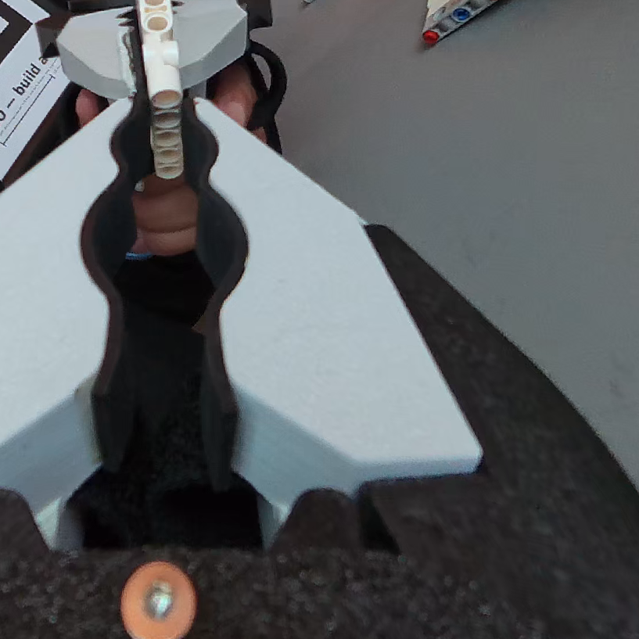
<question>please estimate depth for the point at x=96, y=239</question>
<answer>89 millimetres from the camera.</answer>
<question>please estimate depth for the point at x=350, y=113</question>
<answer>282 millimetres from the camera.</answer>
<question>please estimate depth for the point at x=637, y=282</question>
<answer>152 millimetres from the camera.</answer>
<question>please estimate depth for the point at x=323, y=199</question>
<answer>101 millimetres from the camera.</answer>
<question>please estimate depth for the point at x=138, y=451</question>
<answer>244 millimetres from the camera.</answer>
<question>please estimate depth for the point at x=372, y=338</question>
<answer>83 millimetres from the camera.</answer>
